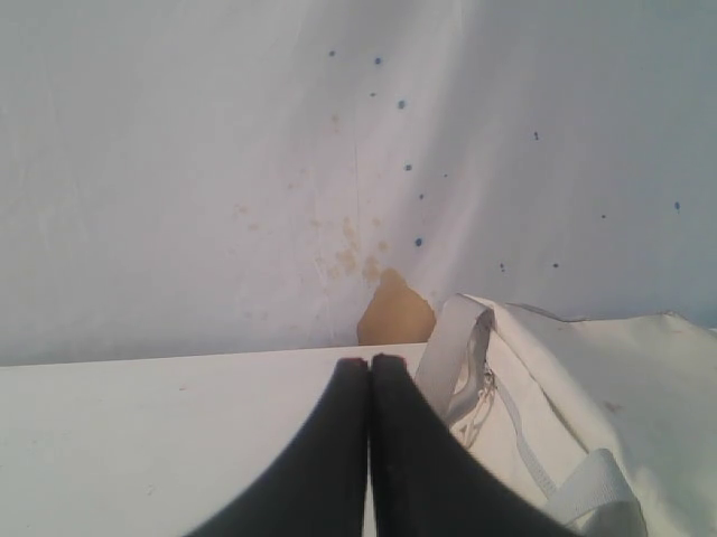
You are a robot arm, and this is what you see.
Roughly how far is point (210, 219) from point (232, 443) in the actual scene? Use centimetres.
About 32.4 centimetres
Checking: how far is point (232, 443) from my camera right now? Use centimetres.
About 57.1 centimetres
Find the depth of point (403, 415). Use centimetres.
About 8.9 centimetres
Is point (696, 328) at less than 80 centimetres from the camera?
Yes
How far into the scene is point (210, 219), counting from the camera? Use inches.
About 30.5 inches
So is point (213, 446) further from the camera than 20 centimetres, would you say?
Yes
